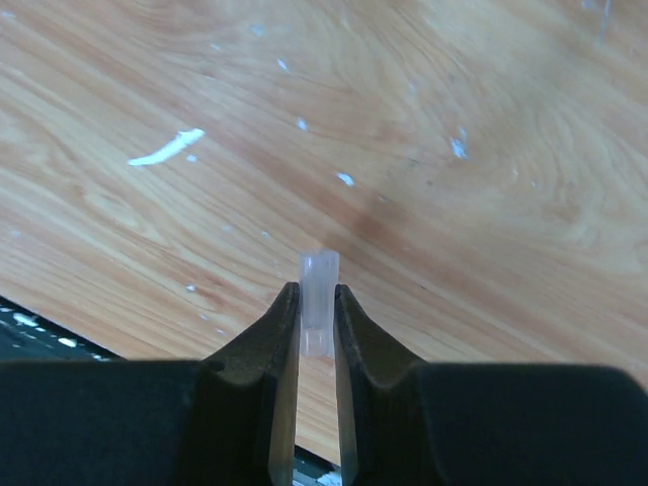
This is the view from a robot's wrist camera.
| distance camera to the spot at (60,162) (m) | 0.161 |
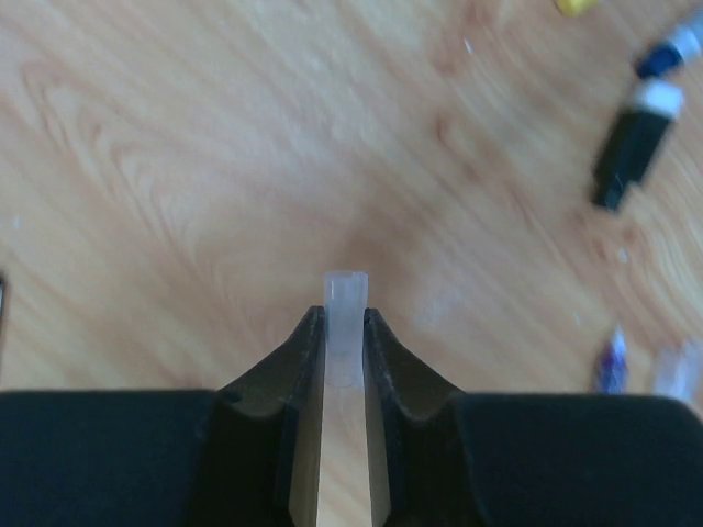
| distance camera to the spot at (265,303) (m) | 0.160 |
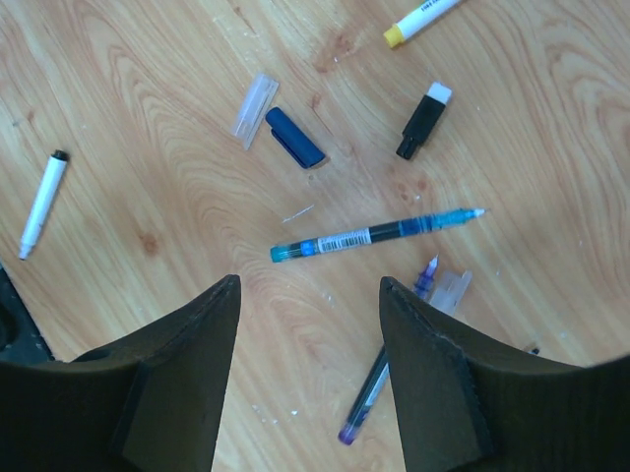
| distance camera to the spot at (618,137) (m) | 0.189 |
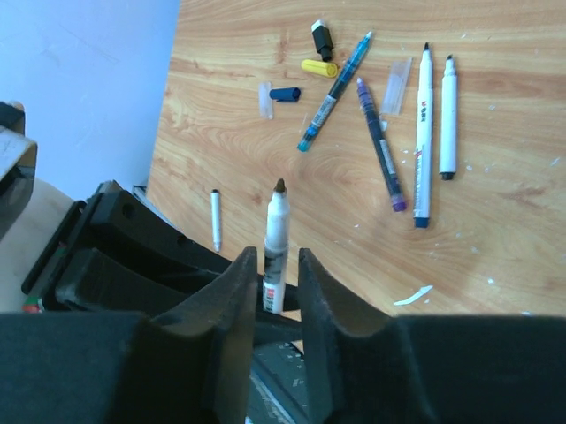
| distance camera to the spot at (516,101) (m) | 0.209 |
